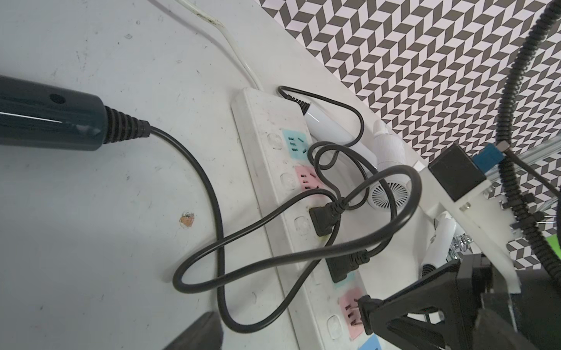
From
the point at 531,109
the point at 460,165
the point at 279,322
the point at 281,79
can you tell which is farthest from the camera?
the point at 531,109

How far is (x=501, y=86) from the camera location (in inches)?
21.02

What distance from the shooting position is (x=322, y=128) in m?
0.349

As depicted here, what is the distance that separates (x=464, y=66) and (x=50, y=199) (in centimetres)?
67.4

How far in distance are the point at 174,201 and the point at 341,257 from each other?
147mm

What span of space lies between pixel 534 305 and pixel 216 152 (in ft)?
0.866

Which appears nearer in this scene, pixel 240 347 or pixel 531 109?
pixel 240 347

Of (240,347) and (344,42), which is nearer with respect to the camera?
(240,347)

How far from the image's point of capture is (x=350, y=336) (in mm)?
222

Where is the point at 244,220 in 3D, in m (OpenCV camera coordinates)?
(-0.030, 0.040, 0.251)

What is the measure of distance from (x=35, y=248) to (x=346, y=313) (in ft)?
0.702

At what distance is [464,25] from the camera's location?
444 millimetres

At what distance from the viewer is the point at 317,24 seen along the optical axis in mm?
471

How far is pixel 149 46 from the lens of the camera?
277mm

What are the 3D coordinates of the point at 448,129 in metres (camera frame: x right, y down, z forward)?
(0.466, -0.119, 0.641)

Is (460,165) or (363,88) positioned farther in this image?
(363,88)

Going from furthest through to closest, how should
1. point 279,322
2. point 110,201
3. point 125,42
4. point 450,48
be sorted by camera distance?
point 450,48 → point 125,42 → point 279,322 → point 110,201

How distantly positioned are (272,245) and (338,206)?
0.070m

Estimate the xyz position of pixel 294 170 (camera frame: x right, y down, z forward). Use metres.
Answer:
(0.018, -0.004, 0.280)

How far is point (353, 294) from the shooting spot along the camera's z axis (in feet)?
0.811

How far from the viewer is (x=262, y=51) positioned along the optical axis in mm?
399

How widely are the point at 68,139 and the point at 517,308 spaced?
0.899ft

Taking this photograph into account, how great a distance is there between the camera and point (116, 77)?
0.241m
